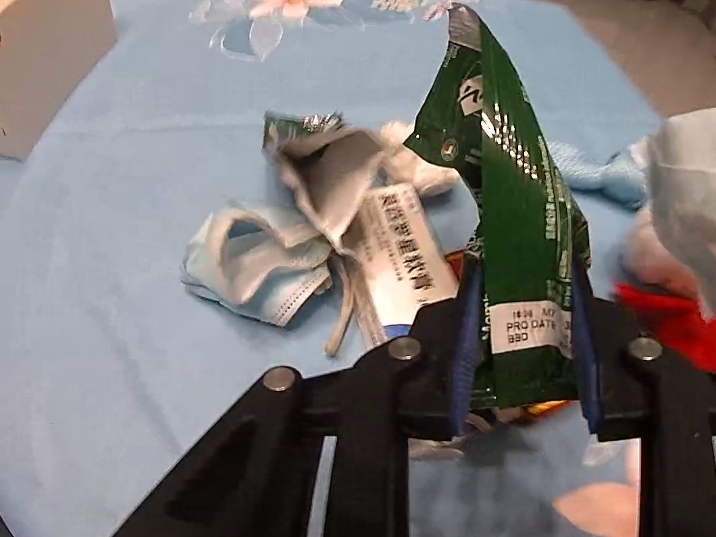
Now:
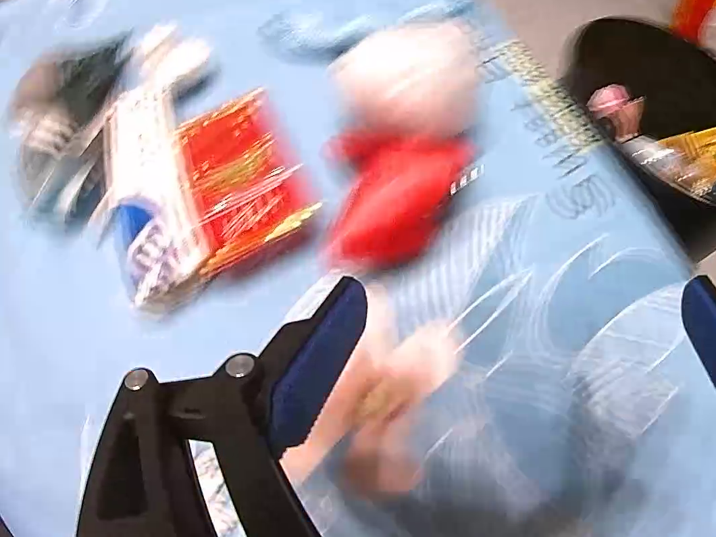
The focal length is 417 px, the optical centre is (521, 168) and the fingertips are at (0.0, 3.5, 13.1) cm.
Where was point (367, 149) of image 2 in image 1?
[660, 314]
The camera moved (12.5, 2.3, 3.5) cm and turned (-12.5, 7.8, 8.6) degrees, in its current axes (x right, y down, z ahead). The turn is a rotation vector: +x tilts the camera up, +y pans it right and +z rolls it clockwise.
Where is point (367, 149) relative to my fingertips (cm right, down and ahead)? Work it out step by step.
In image 1: (660, 314)
Lens distortion: too large to triangulate
Estimated depth ≈ 18.4 cm
Right of the camera ≈ -7.2 cm
Down from the camera ≈ -0.9 cm
From the fingertips = (right, down, depth) - fingertips = (-7.2, -0.9, 18.4) - (0.0, 3.5, 13.1) = (-7.2, -4.4, 5.3) cm
Would closing now pinch that exact spot? no
